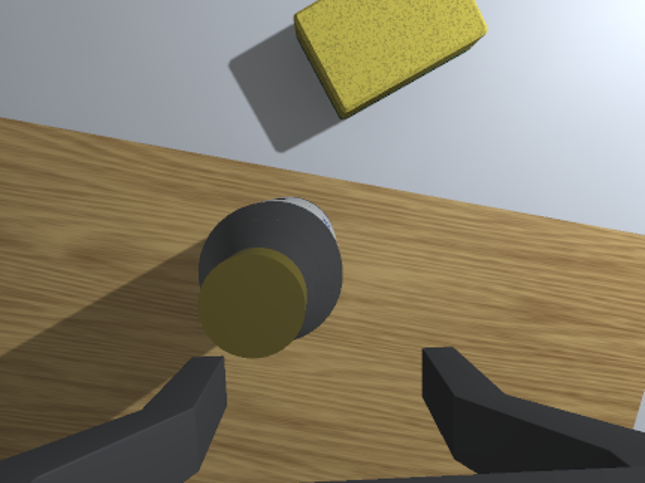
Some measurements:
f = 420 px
Q: What's the range from the camera to the spot at pixel (356, 203)? (Unit: cm) Number only.
A: 25.8
Q: What distance is there between the sponge seen at (388, 29) and the spot at pixel (224, 93)? (Unit: cm) Number only.
A: 10.1
Q: depth from camera for the spot at pixel (208, 251)
(Unit: cm) Number only.
A: 15.2
Q: At what distance from the camera does the sponge seen at (388, 29) appear? (Unit: cm) Number only.
A: 21.8
Q: What's the camera's distance to the bottle seen at (262, 282)? (Unit: cm) Number only.
A: 11.6
